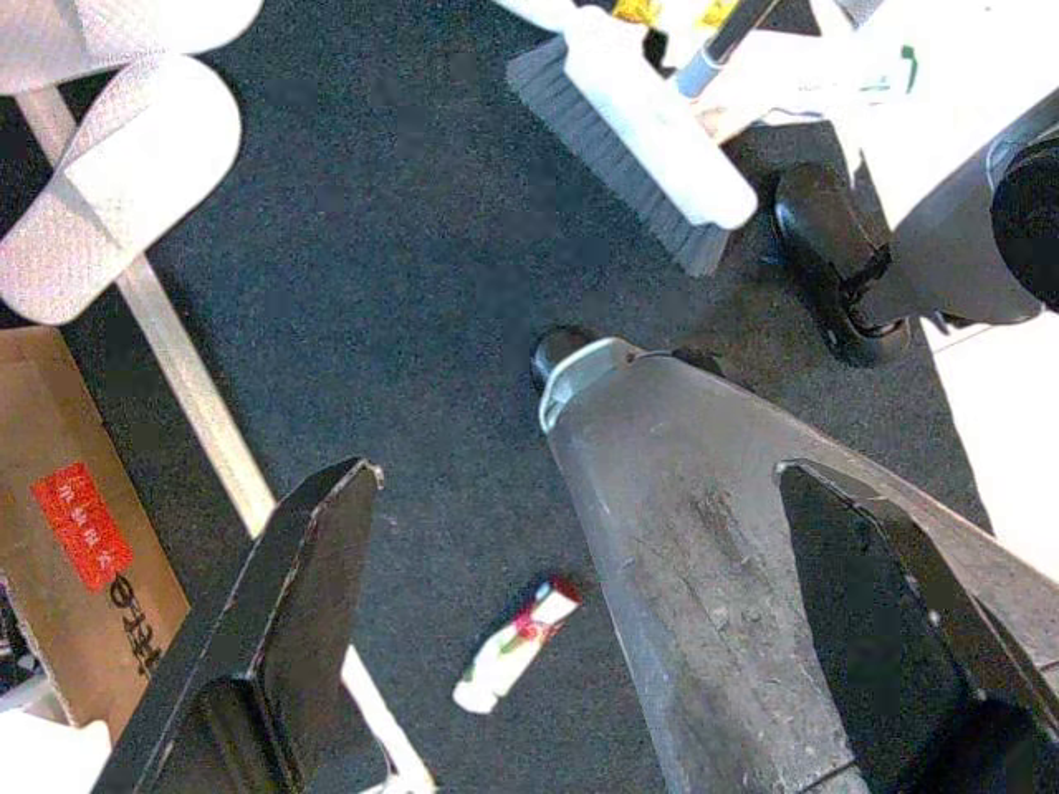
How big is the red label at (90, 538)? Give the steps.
Real size ≈ 9.5 cm
Opposite edges: (55, 472), (112, 580)
Size in pixels = sqrt((112 - 55)^2 + (580 - 472)^2) = 122 px
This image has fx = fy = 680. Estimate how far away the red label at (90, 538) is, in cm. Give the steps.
Depth = focal length * real size / size in pixels = 680 * 9.5 / 122 = 53.0 cm
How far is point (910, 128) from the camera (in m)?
0.60
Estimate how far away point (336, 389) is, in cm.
61.1
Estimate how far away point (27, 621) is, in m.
0.45
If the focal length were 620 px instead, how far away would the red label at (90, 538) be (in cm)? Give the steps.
Depth = focal length * real size / size in pixels = 620 * 9.5 / 122 = 48.3 cm
